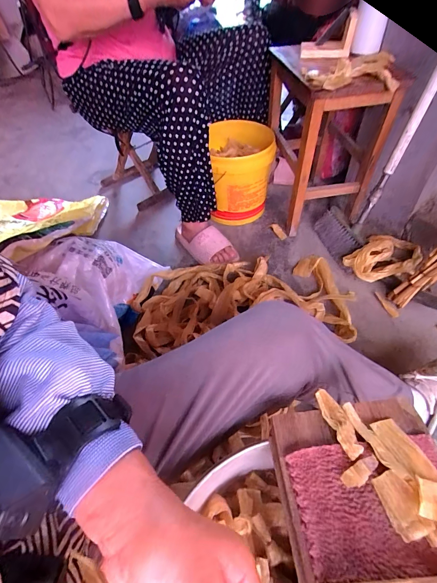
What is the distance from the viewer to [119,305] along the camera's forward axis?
72.4 centimetres

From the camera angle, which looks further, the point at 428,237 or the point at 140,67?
the point at 428,237

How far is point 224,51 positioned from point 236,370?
92.7 cm

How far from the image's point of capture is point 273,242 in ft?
3.213

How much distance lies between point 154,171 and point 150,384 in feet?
3.576

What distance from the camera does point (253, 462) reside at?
36.5cm

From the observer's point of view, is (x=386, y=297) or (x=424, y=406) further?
(x=386, y=297)

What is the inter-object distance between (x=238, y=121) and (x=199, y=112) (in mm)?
359

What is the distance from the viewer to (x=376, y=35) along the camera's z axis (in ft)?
2.505

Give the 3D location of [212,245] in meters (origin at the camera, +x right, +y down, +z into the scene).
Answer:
(-0.018, -0.136, 0.889)

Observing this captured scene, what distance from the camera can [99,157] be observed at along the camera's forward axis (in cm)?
149.0

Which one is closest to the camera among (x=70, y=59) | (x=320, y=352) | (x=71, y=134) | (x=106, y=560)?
(x=106, y=560)

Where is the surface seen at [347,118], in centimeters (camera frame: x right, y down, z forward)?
(44.6, -59.9, 104.7)

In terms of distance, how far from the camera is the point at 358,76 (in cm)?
67.2

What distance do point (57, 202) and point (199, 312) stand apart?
0.704m

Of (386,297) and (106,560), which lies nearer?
(106,560)

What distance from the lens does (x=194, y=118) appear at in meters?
0.678

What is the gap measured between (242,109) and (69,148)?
0.825 metres

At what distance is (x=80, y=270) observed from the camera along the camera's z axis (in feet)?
2.110

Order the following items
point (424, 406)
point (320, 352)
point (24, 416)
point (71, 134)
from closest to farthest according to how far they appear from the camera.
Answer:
point (24, 416) → point (320, 352) → point (424, 406) → point (71, 134)

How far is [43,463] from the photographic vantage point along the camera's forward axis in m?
0.193

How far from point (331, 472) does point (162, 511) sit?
0.180 m

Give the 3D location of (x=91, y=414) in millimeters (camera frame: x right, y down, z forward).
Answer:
(-92, 89, 219)
